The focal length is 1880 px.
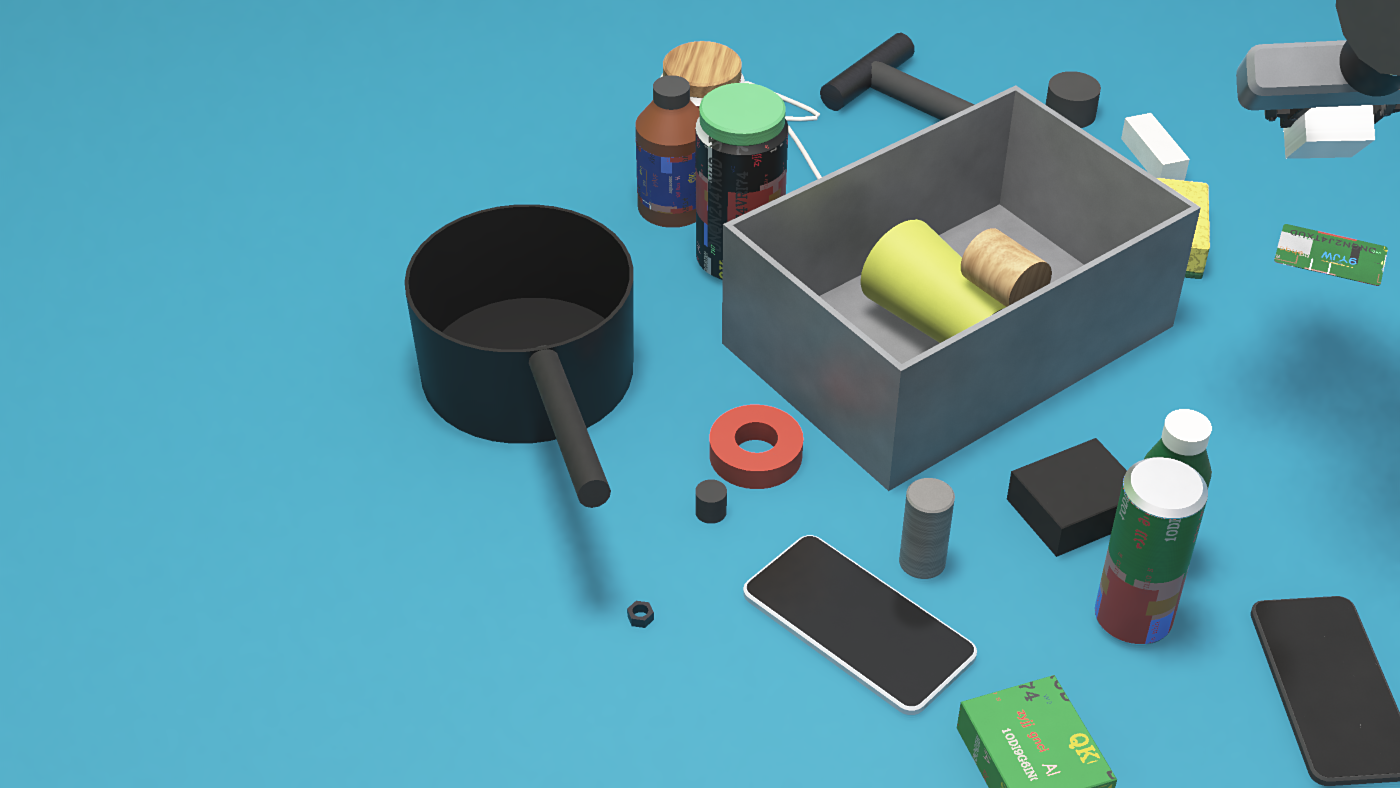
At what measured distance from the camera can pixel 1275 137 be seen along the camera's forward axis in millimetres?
1684

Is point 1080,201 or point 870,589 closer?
point 870,589

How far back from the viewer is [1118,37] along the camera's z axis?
180.0cm

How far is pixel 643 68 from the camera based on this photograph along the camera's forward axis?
1.76 m

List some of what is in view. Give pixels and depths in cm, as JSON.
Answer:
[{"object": "phone", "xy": [1331, 689], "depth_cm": 123.3}, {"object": "cylinder", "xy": [1003, 267], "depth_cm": 138.7}]

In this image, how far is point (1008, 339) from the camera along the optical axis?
1.35m

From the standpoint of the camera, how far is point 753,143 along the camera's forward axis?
144.0 cm

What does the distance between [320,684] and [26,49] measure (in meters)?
0.84

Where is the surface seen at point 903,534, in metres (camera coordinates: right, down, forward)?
(0.140, 0.097, 1.297)

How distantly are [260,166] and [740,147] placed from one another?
46.6cm

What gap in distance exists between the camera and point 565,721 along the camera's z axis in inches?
48.18

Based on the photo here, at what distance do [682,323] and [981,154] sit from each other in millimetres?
287

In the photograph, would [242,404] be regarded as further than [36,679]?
Yes

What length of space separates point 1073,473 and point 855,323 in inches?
9.46

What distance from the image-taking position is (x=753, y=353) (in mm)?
1451

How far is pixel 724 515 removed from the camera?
135.1 cm

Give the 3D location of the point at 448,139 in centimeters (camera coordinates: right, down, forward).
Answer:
(-22.4, -22.7, 168.1)

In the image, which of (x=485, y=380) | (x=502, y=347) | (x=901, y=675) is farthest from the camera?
(x=502, y=347)
